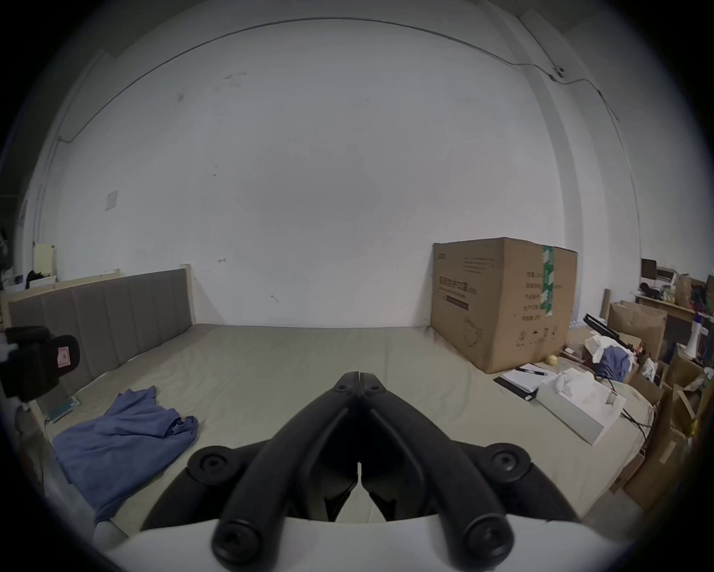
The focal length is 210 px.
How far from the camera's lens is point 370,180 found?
109.8 cm

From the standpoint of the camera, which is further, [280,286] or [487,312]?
[280,286]

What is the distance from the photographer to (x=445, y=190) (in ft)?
3.735

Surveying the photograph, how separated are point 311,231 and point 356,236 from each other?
24.8 cm

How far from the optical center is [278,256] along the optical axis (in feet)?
3.659

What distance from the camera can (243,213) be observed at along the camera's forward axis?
41.68 inches

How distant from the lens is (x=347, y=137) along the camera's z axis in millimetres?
1045

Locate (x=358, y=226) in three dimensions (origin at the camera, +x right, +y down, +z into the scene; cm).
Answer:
(0.8, -33.0, 113.2)

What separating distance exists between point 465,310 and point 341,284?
0.655m

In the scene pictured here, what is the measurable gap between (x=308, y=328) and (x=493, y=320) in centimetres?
91.5

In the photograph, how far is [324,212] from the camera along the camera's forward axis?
110.4 centimetres

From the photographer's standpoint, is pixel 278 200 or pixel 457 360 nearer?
pixel 457 360

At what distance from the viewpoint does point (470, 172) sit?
3.703ft

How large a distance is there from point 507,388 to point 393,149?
1304mm

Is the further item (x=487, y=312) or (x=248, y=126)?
(x=248, y=126)

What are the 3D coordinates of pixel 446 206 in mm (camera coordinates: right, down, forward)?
(544, -484, 1154)

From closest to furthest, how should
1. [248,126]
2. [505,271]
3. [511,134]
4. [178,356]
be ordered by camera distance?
[505,271], [178,356], [248,126], [511,134]

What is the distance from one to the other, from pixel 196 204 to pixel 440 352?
1593mm

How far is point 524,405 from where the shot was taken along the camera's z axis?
428 millimetres

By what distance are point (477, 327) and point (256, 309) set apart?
113.4cm

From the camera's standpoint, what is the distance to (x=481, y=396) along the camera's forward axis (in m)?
0.518

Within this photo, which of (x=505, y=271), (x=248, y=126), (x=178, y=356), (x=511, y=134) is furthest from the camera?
(x=511, y=134)

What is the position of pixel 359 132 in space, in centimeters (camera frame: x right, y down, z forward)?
(1.3, -91.1, 104.5)
